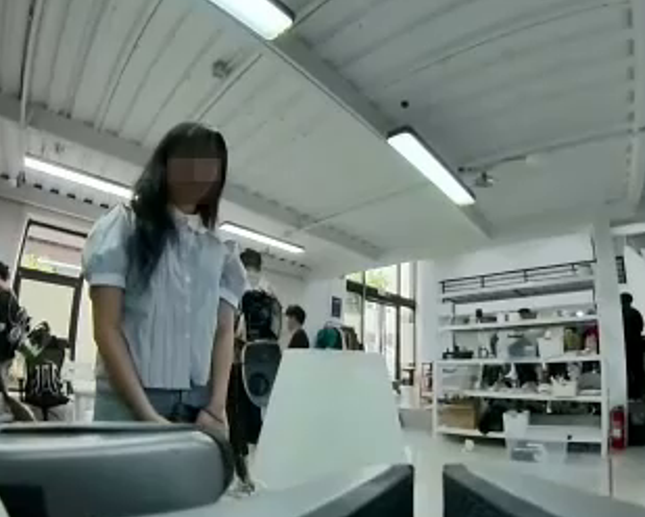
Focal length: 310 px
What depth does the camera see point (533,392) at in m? 2.66 m
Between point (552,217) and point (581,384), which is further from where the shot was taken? point (552,217)
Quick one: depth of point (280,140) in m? 2.94 m
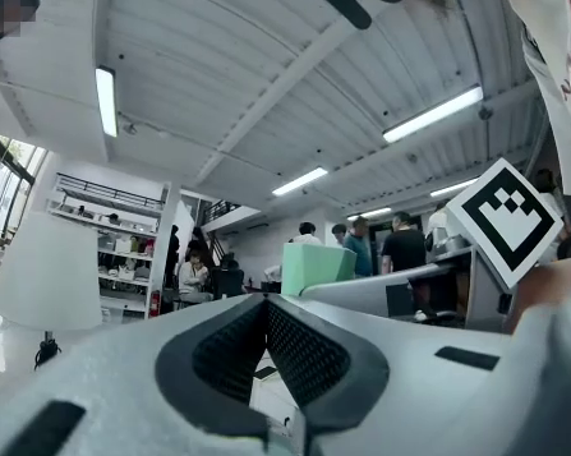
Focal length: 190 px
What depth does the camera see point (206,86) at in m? 1.71 m
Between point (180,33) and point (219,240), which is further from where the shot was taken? point (219,240)
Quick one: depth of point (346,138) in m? 2.67 m
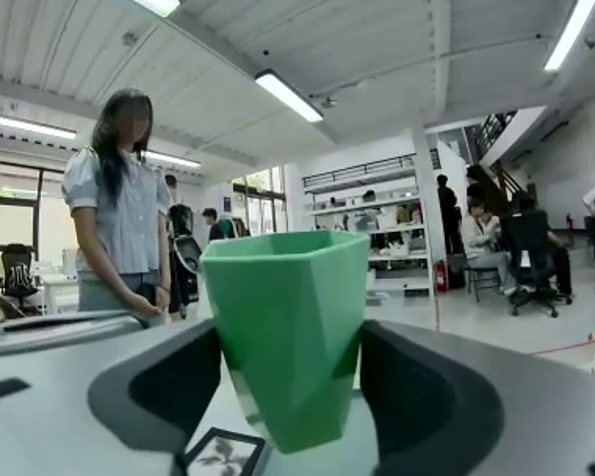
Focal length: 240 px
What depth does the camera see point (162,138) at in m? 3.20 m
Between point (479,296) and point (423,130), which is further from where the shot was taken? point (423,130)
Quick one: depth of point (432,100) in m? 3.07 m
